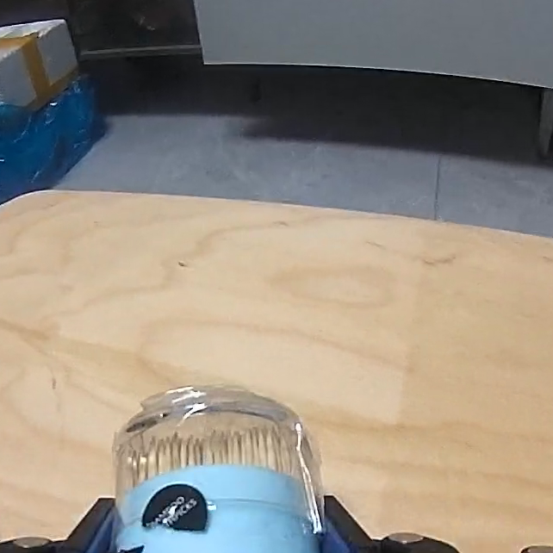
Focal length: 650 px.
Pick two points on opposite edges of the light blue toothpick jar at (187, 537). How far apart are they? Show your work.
Real size ≈ 3.8 cm
Edges: (116, 537), (320, 537)
Size in the image = 320 - 116 = 204 px
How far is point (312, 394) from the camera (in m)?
0.205
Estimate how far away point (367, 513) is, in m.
0.171
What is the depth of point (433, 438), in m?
0.185
